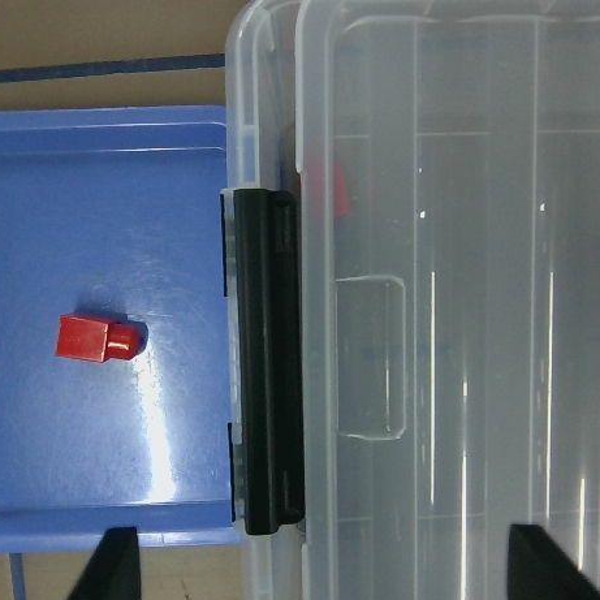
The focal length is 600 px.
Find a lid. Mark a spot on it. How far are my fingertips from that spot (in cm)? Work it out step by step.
Where the fingertips would meet: at (327, 531), depth ≈ 16.0 cm
Lid: at (52, 214), depth ≈ 47.2 cm
Ahead = object depth - fingertip depth = 47.2 - 16.0 = 31.2 cm
Right of the fingertips ≈ -19.2 cm
Down from the fingertips ≈ -13.5 cm
Straight-line distance = √(ahead² + right² + down²) = √(31.2² + (-19.2)² + (-13.5)²) = 39.0 cm
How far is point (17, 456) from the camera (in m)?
0.484
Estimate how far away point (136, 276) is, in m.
0.477
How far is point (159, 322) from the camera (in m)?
0.479
